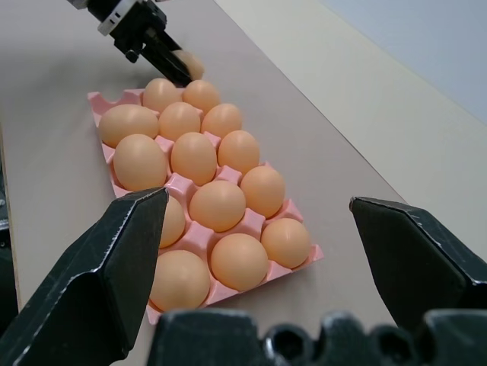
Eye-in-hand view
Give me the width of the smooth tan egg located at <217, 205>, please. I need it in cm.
Something like 4.0 centimeters.

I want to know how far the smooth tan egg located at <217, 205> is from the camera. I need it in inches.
Around 8.8 inches.

